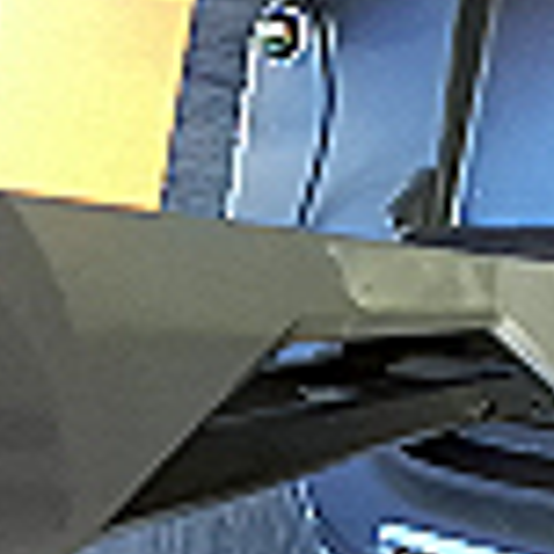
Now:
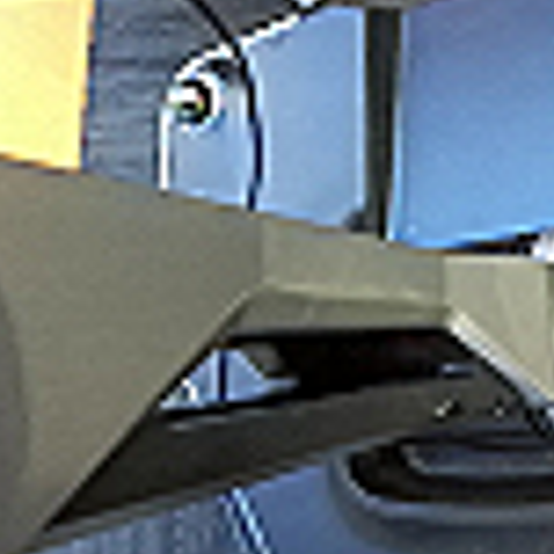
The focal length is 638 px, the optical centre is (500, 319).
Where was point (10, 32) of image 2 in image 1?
[113, 25]
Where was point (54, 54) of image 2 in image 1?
[152, 55]
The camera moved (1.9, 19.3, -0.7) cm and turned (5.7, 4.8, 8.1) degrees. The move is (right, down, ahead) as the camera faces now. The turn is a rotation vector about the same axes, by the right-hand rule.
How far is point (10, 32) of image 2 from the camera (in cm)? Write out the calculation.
Match in image 1: (113, 25)
Lens distortion: small
With the camera's turn undone = (113, 25) rotated by (-5.7, -4.8, -8.1) degrees = (17, 145)
Parallax in y = 145 - 32 = 113 px
Pixels from centre = 145 - 319 = -174 px
Depth = (focal length * move down - pixels from centre * move ahead) / parallax = (638 * 19.3 - (-174) * (-0.7)) / 113 = (12313.4 - 121.8) / 113 = 12191.6 / 113 = 107.9 cm
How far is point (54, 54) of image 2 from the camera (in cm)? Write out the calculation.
Match in image 1: (152, 55)
Lens distortion: small
With the camera's turn undone = (152, 55) rotated by (-5.7, -4.8, -8.1) degrees = (61, 170)
Parallax in y = 170 - 54 = 116 px
Pixels from centre = 170 - 319 = -149 px
Depth = (focal length * move down - pixels from centre * move ahead) / parallax = (638 * 19.3 - (-149) * (-0.7)) / 116 = (12313.4 - 104.3) / 116 = 12209.1 / 116 = 105.3 cm
